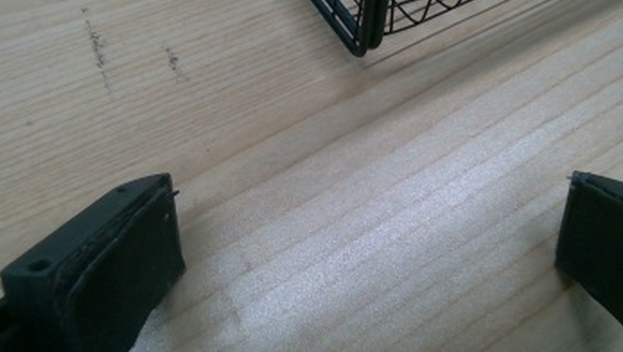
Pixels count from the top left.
range to pixel x=167, y=200: 3.2 inches
range to pixel x=349, y=284: 3.8 inches
estimated depth of pixel x=24, y=4: 5.5 inches
range to pixel x=189, y=15: 5.4 inches
nearer the camera, pixel x=324, y=336 or pixel x=96, y=33: pixel x=324, y=336
sensor-to-pixel x=45, y=203 distance: 4.2 inches
Euclidean distance pixel x=24, y=4 to pixel x=167, y=200: 4.5 inches
